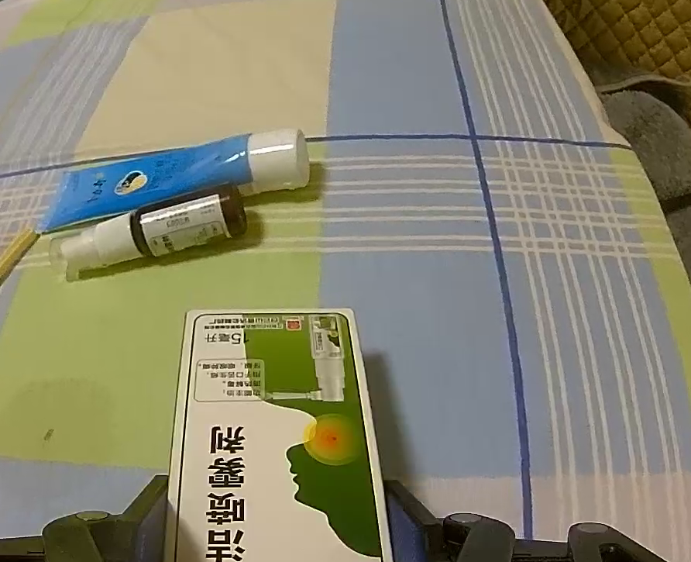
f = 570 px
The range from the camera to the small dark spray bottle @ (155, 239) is 0.240 meters.
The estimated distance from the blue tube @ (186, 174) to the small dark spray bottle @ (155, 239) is 0.042 meters.
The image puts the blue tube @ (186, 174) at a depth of 0.265 meters.
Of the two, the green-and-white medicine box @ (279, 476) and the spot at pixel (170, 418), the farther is the spot at pixel (170, 418).
